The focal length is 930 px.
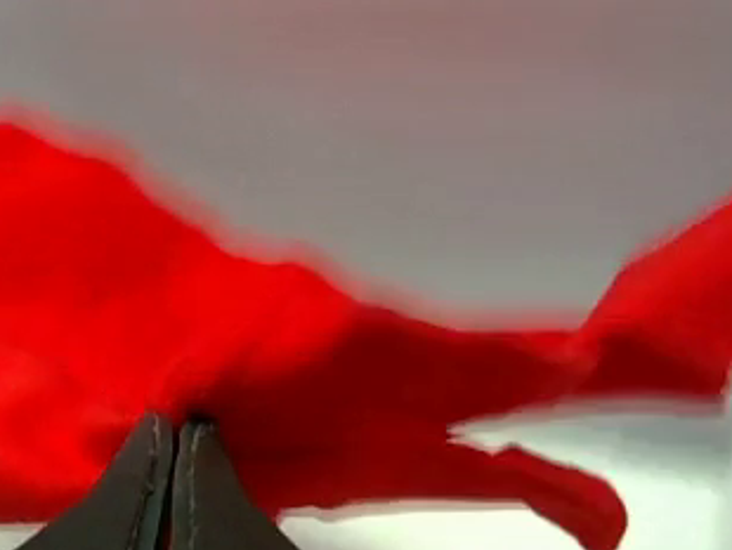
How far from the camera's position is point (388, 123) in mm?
704

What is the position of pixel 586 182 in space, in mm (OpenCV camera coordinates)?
(153, -64, 689)

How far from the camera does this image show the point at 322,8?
2.161 ft

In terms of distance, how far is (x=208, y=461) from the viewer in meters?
0.116

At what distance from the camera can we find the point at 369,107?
0.699 meters

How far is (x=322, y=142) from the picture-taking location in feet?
2.397

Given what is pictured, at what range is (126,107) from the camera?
76.3 cm

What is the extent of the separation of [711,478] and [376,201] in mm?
323

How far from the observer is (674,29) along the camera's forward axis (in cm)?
60.5

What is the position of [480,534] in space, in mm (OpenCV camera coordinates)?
(83, 192, 692)

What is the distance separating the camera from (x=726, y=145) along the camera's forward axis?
25.34 inches

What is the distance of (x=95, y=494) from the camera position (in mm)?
101

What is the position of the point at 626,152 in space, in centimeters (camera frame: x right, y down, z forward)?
(17.3, -8.2, 66.6)
